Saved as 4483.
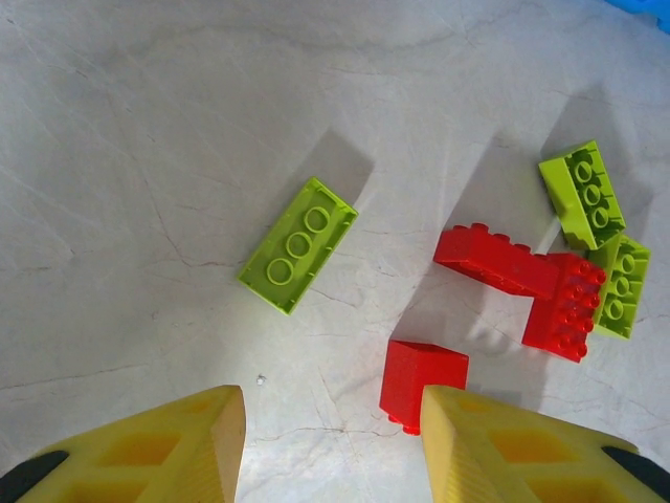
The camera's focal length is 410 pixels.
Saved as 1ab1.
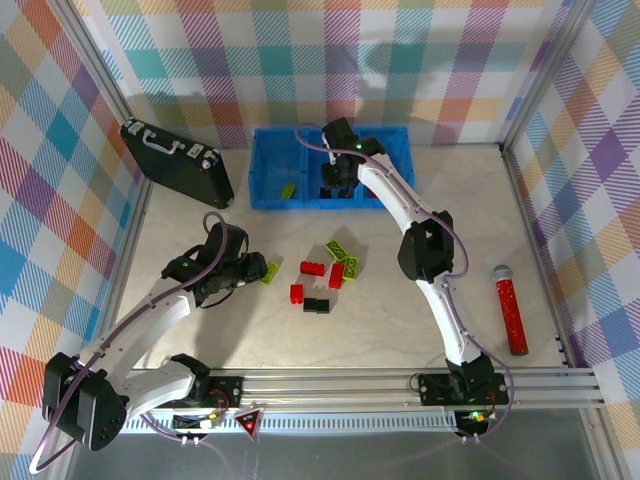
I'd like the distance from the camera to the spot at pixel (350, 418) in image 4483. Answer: 22.4 cm.
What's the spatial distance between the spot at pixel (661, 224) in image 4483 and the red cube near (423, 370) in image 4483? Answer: 25.0 cm.
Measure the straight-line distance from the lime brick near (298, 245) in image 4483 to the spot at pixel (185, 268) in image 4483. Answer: 5.5 cm.
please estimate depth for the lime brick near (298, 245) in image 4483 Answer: 20.4 cm.
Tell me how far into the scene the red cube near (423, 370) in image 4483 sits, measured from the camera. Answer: 20.4 cm.
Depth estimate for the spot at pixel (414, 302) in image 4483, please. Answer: 23.9 cm.
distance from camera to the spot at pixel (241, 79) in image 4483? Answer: 20.7 cm.
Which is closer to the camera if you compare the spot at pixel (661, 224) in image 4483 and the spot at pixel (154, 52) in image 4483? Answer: The spot at pixel (154, 52) in image 4483.
